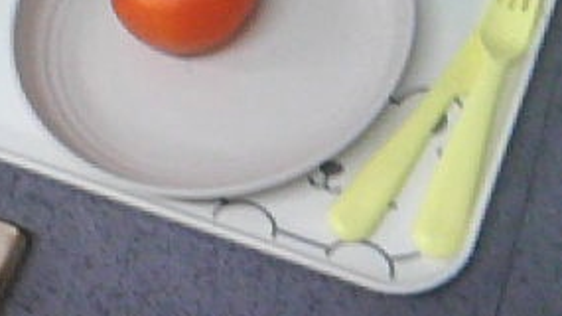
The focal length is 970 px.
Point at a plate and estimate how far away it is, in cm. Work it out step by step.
Pixel: (235, 121)
Endpoints: (14, 30), (413, 30)
Size in the image = 413 − 14 = 399 px
True size ≈ 19.4 cm
Depth = focal length × true size ÷ size in the image = 970 × 19.4 ÷ 399 = 47.2 cm
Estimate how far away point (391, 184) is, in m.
0.441
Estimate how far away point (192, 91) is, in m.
0.481
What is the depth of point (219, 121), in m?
0.472
